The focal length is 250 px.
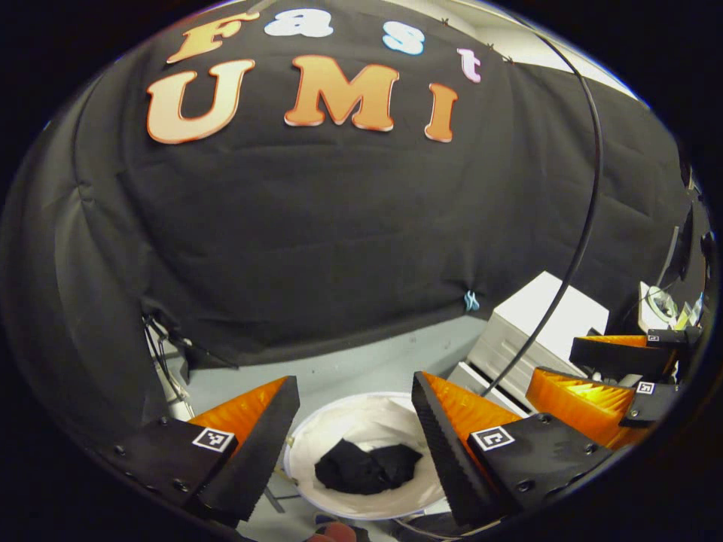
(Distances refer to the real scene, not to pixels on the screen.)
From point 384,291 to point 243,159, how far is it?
2.497 feet

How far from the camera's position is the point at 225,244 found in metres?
0.653

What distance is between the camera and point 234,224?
2.064 feet

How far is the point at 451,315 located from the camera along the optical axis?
127.7 cm

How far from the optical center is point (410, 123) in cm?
62.4

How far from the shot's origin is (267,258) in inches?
29.06

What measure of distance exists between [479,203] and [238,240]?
0.903 meters

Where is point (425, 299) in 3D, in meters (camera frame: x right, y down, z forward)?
(0.308, 0.152, 1.112)

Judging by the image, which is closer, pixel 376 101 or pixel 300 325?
pixel 376 101

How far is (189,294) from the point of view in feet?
2.260

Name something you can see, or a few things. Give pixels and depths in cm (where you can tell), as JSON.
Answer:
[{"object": "round white laundry hamper", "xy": [340, 423]}, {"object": "black garment", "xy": [366, 468]}, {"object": "grey floor", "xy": [362, 361], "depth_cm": 101.2}, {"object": "white drawer cabinet", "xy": [516, 336], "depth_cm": 55.6}]

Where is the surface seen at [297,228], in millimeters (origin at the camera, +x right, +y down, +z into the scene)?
(-197, -151, 721)

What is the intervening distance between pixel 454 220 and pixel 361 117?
557 millimetres

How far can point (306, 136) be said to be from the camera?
563 mm

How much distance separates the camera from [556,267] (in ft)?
2.906

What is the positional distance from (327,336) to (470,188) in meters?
0.925

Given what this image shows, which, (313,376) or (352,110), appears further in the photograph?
(313,376)
